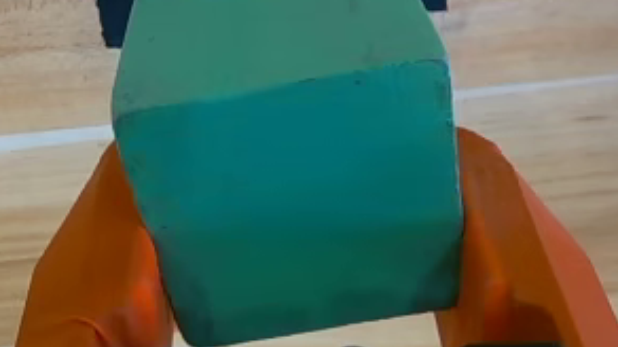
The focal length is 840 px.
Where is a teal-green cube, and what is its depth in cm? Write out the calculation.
Pixel: (282, 108)
Opposite edges: (128, 172), (454, 118)
Size in the image = sqrt((454 - 128)^2 + (172 - 118)^2) = 330 px
Actual size ≈ 4.2 cm
Distance from the camera = focal length * actual size / size in the image = 840 * 4.2 / 330 = 10.7 cm
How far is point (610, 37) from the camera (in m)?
0.250
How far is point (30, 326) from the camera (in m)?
0.100
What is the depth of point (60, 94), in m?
0.259
